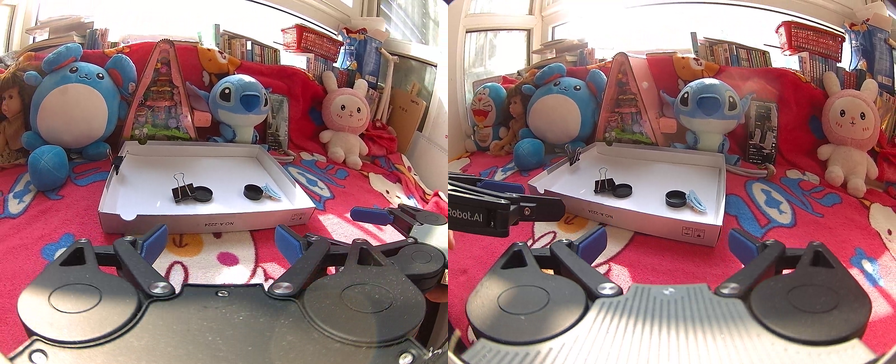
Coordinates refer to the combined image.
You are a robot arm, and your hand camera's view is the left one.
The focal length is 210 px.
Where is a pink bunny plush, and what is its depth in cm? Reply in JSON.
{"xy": [346, 120], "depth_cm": 54.2}
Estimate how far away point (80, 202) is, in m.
0.26
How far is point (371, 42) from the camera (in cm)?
52.3
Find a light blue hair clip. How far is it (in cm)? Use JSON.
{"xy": [270, 191], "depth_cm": 35.4}
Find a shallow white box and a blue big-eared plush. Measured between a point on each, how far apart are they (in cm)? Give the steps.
Shallow white box: at (207, 221), depth: about 25.0 cm
Blue big-eared plush: at (241, 106), depth: about 43.0 cm
Gap across the image: about 21.2 cm
Depth gap = 43.0 - 25.0 = 18.0 cm
Total distance = sqrt(gap across the image^2 + depth gap^2) = sqrt(21.2^2 + 18.0^2) = 27.8 cm
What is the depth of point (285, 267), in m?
0.23
